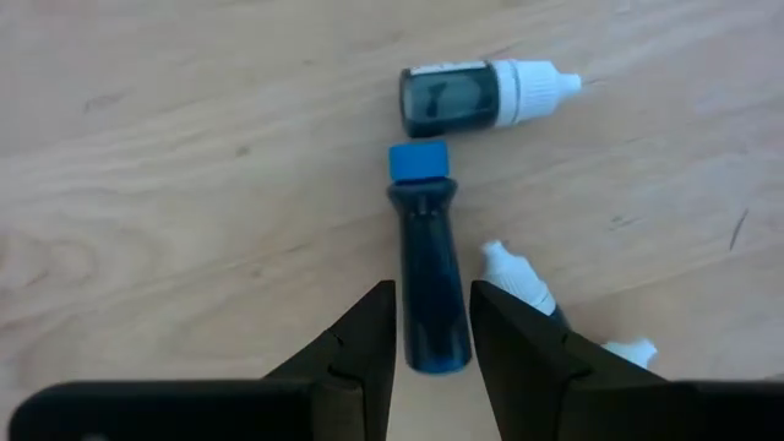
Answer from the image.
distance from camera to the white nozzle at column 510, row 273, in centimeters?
Roughly 11.8 centimeters.
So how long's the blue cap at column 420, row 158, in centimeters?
1.5 centimeters.
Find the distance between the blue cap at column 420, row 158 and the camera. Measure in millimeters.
The depth is 104 millimeters.
